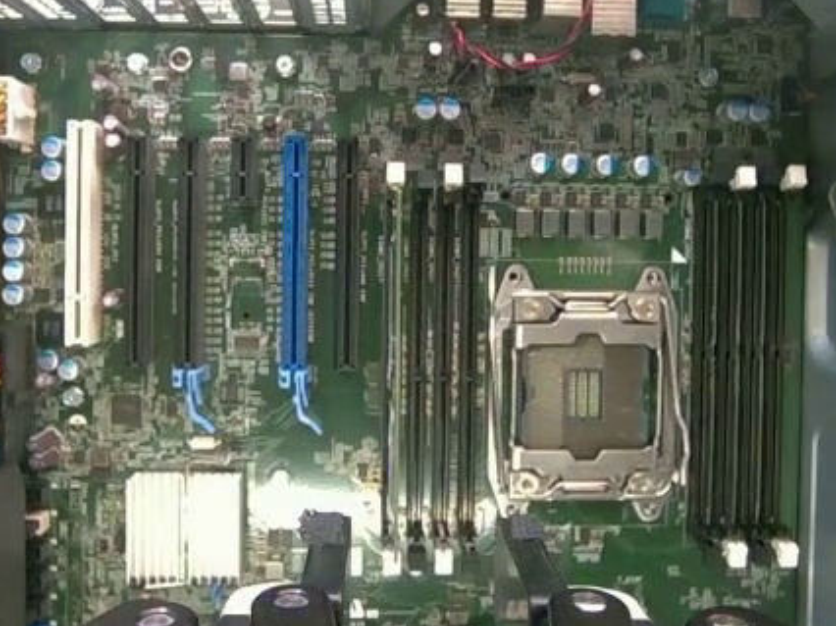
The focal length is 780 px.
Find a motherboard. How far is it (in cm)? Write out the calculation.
Location: (397, 285)
Endpoints: (38, 343), (798, 310)
Apparent size = sqrt((798 - 38)^2 + (343 - 310)^2) = 761 px
Real size: about 30.8 cm
Depth = focal length * real size / apparent size = 780 * 30.8 / 761 = 31.6 cm
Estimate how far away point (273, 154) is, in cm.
31.0
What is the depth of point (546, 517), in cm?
31.5
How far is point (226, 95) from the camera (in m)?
0.31
